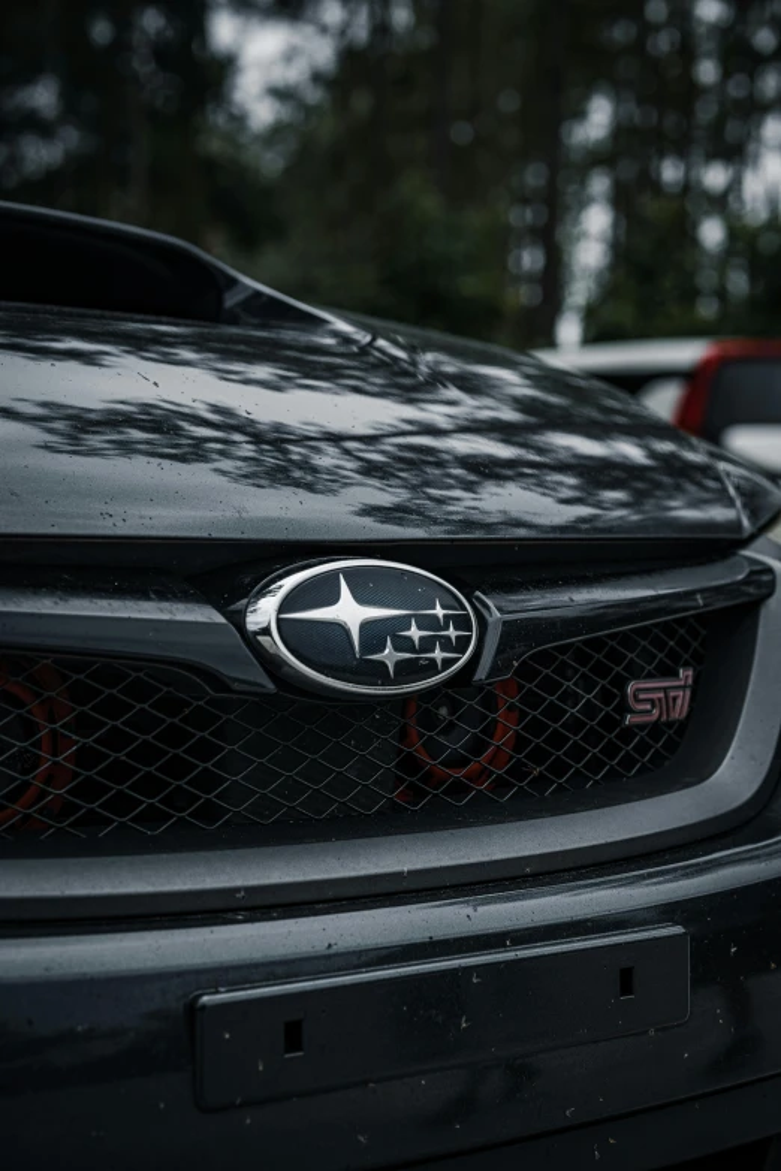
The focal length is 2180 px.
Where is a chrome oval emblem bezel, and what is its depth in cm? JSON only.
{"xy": [313, 678], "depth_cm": 135.3}
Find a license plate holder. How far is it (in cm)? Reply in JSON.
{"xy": [437, 1016], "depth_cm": 131.6}
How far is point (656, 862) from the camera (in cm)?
145.5
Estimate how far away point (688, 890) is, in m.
1.43
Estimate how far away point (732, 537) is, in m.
1.63
